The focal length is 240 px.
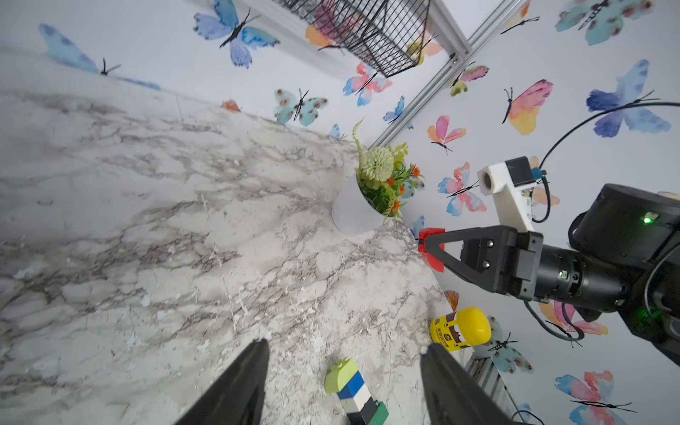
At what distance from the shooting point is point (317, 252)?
0.48 m

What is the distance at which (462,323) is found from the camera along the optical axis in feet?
1.74

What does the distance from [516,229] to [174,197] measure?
447 millimetres

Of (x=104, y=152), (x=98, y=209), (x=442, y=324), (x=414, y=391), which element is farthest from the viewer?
(x=442, y=324)

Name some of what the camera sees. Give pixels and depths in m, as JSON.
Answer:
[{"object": "red brick", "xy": [436, 264], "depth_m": 0.251}, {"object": "yellow-capped bottle", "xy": [459, 330], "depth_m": 0.530}, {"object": "white flower pot", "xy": [353, 213], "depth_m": 0.505}]

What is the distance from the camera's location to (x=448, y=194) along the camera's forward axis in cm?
75.5

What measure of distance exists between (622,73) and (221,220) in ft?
2.74

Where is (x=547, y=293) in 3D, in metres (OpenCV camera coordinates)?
(0.196, 0.069, 0.230)

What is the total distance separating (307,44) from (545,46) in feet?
1.85

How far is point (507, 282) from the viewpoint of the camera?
22.4 centimetres

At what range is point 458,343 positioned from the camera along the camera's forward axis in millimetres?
536

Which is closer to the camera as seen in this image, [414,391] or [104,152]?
[104,152]

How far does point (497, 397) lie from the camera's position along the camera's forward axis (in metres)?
0.63

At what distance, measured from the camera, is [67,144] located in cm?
30.5

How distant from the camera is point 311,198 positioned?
0.55 meters

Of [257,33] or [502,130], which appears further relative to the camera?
[502,130]

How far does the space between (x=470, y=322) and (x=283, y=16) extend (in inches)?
26.70

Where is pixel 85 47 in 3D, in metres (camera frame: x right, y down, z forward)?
(-0.378, -0.232, 0.350)
